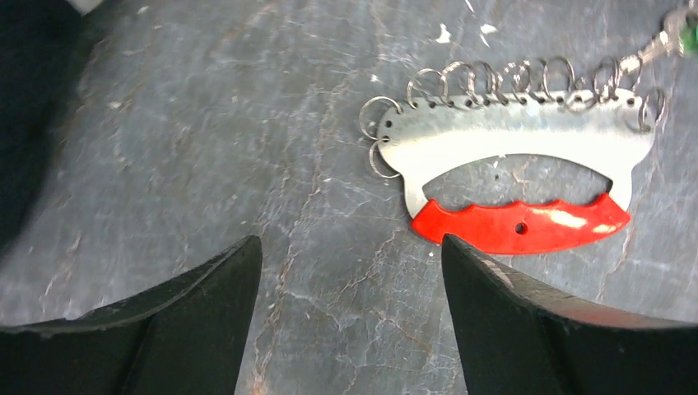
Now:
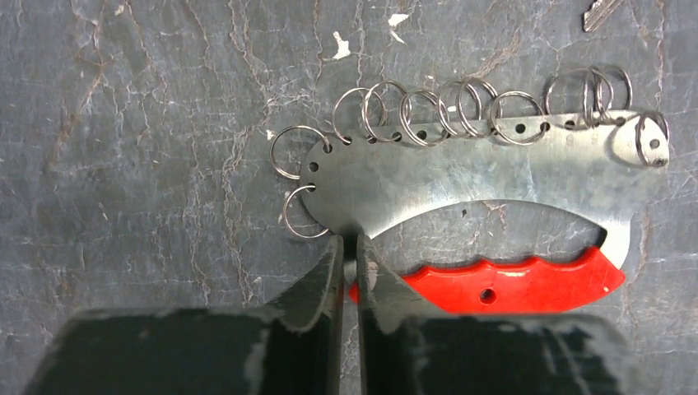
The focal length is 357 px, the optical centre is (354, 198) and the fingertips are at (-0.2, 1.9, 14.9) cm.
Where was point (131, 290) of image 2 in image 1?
[230, 158]
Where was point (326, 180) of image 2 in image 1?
[396, 133]
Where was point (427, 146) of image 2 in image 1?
[473, 111]
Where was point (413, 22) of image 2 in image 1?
[498, 34]
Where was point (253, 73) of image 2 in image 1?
[377, 34]
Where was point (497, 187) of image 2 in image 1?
[525, 143]
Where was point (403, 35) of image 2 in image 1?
[489, 41]
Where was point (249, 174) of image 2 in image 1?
[349, 101]
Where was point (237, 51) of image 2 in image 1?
[370, 16]
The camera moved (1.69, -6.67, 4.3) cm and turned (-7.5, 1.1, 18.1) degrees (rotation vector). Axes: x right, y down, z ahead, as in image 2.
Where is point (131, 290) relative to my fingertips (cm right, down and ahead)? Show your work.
Same point in image 1: (230, 158)
Lens distortion: small
With the camera's turn undone = (230, 158) rotated by (7.5, -1.1, -18.1) degrees = (206, 153)
Parallax in y = 153 - 290 = -137 px
Pixels from centre = 153 - 198 = -45 px
Depth = (focal length · move down - pixels from centre · move ahead) / parallax = (357 · (-6.67) - (-45) · 4.3) / (-137) = (-2381.19 - (-193.5)) / (-137) = -2187.69 / (-137) = 16.0 cm
Right of the camera = (x - centre x) · depth / focal length = (131 - 354) · 16.0 / 357 = -10.0 cm
Down from the camera = (y - centre y) · depth / focal length = (290 - 198) · 16.0 / 357 = 4.1 cm
From the fingertips = (right, down, depth) - fingertips = (-10.0, 4.1, 16.0) - (-0.2, 1.9, 14.9) = (-9.8, 2.2, 1.1) cm
Between the fingers? no
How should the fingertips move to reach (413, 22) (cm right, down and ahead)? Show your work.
Same point in image 1: (498, 34)
Lens distortion: small
With the camera's turn undone = (498, 34) rotated by (7.5, -1.1, -18.1) degrees = (432, -64)
Parallax in y = -64 - 22 = -86 px
Pixels from centre = -64 - 198 = -262 px
Depth = (focal length · move down - pixels from centre · move ahead) / parallax = (357 · (-6.67) - (-262) · 4.3) / (-86) = (-2381.19 - (-1126.6)) / (-86) = -1254.59 / (-86) = 14.6 cm
Right of the camera = (x - centre x) · depth / focal length = (413 - 354) · 14.6 / 357 = 2.4 cm
Down from the camera = (y - centre y) · depth / focal length = (22 - 198) · 14.6 / 357 = -7.2 cm
From the fingertips = (right, down, depth) - fingertips = (2.4, -7.2, 14.6) - (-0.2, 1.9, 14.9) = (2.6, -9.1, -0.3) cm
Between the fingers? no
